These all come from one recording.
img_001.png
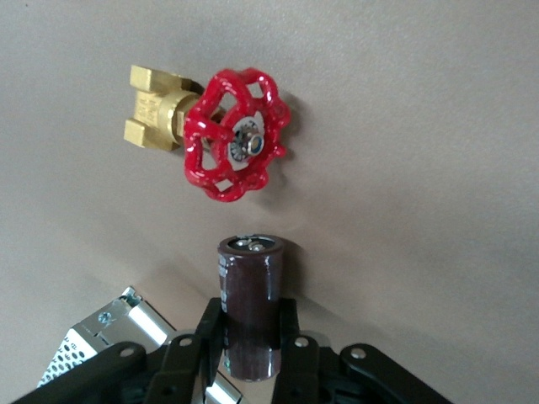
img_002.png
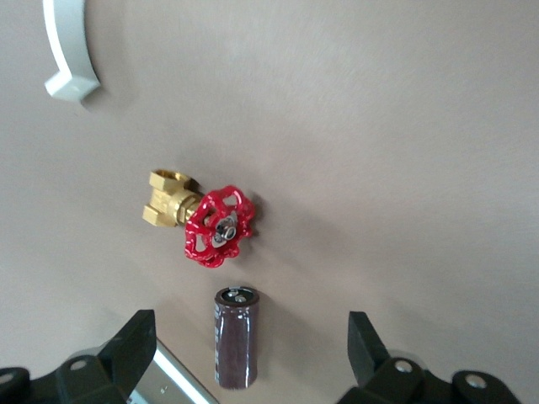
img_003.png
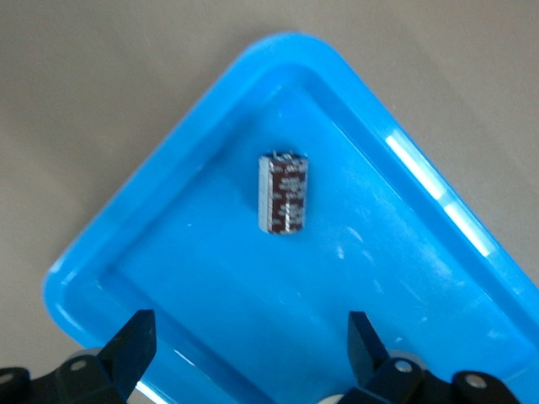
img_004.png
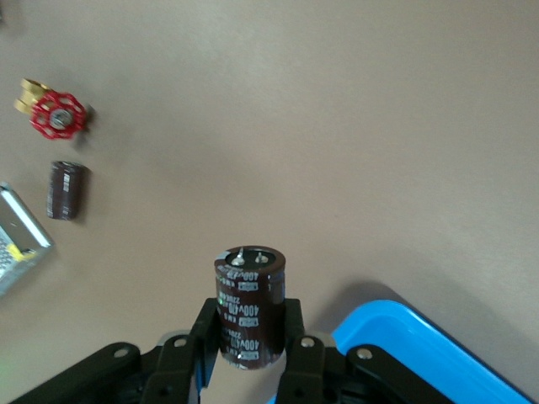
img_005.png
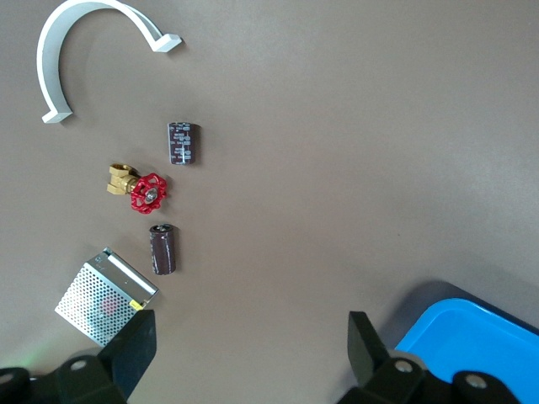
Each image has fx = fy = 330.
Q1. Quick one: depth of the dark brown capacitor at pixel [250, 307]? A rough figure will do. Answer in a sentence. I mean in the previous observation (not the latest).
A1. The photo places the dark brown capacitor at pixel [250, 307] at a depth of 5 inches.

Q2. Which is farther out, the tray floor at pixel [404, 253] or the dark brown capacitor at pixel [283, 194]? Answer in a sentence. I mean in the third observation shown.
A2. Of the tray floor at pixel [404, 253] and the dark brown capacitor at pixel [283, 194], the more distant from the viewpoint is the tray floor.

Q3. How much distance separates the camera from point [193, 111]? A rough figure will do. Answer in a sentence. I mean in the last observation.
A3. The depth of point [193, 111] is 15 inches.

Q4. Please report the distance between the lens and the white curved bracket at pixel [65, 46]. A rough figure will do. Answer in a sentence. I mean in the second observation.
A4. From the look of it, the white curved bracket at pixel [65, 46] is 9 inches from the camera.

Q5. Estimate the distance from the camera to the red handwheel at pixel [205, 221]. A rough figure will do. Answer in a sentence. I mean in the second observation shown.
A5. The red handwheel at pixel [205, 221] lies at roughly 7 inches from the camera.

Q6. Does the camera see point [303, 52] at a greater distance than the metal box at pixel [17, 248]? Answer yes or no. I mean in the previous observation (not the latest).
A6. no

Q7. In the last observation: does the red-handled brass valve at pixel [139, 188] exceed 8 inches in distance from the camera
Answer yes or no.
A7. yes

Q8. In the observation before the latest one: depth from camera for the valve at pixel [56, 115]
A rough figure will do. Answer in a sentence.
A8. The photo places the valve at pixel [56, 115] at a depth of 13 inches.

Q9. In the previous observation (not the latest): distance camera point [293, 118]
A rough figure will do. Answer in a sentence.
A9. The depth of point [293, 118] is 12 inches.

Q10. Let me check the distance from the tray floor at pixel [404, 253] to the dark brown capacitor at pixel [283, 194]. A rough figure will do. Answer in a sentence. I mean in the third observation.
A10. The distance of the tray floor at pixel [404, 253] from the dark brown capacitor at pixel [283, 194] is about 4 inches.

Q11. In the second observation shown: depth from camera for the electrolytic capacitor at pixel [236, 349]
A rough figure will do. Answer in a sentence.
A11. The electrolytic capacitor at pixel [236, 349] is at a depth of 8 inches.

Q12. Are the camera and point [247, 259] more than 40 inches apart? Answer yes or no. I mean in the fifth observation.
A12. no

